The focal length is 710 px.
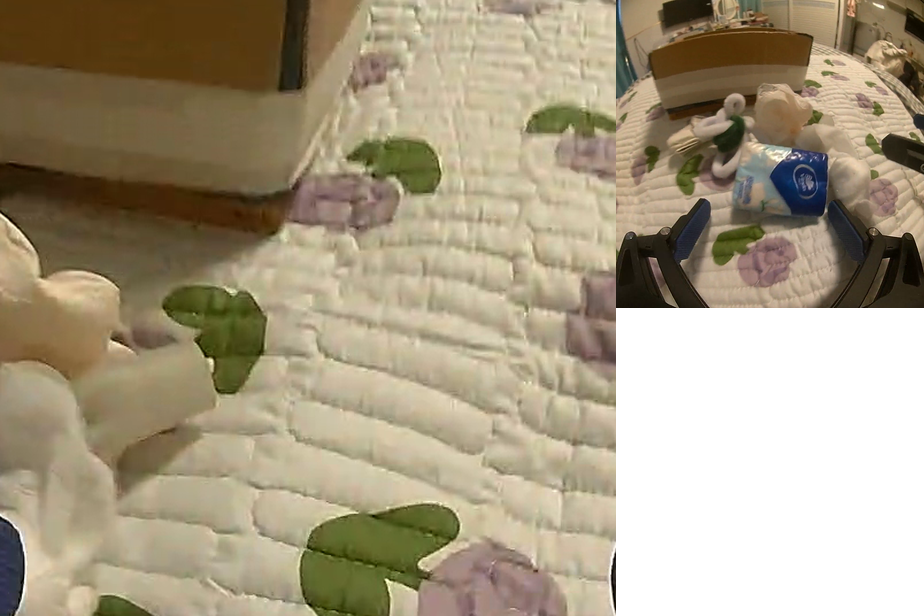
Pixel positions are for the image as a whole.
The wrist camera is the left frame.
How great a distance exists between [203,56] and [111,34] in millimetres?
31

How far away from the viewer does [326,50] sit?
23.4 centimetres

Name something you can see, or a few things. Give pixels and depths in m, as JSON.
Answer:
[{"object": "quilt", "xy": [553, 351], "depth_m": 0.217}, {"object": "open brown cardboard box", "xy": [104, 29], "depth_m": 0.204}]

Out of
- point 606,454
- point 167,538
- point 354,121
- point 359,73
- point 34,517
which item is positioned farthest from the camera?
point 359,73

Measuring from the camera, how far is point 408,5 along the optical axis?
0.380m

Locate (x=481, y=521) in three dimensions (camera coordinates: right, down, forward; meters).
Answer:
(0.047, 0.057, 0.181)

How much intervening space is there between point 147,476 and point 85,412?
26 millimetres

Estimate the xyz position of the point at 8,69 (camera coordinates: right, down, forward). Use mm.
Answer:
(-103, -82, 219)

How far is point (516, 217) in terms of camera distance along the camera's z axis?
0.252 metres

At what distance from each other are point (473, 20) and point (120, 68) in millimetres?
233

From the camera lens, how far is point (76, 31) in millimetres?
205

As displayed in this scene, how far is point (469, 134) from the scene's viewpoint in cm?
29.2

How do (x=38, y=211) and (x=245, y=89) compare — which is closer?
(x=245, y=89)

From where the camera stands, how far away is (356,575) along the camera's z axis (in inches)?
6.45

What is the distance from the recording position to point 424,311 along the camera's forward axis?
226mm

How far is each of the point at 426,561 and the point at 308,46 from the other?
0.154 metres

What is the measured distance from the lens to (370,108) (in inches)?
12.25

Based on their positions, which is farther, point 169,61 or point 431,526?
point 169,61
